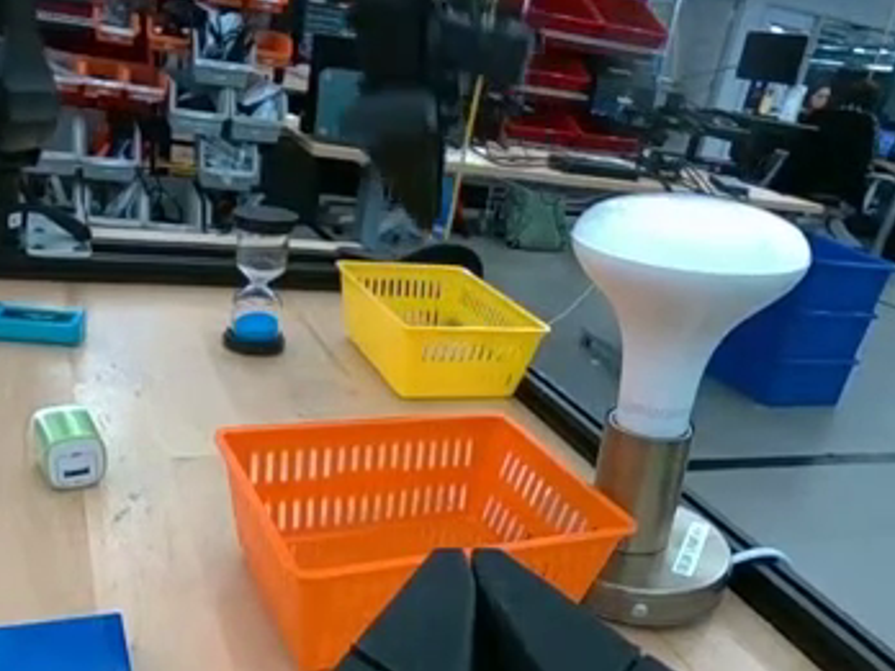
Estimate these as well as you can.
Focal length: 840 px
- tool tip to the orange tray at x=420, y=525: 308 millimeters
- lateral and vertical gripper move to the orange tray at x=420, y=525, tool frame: right: 9 millimeters, then down: 131 millimeters
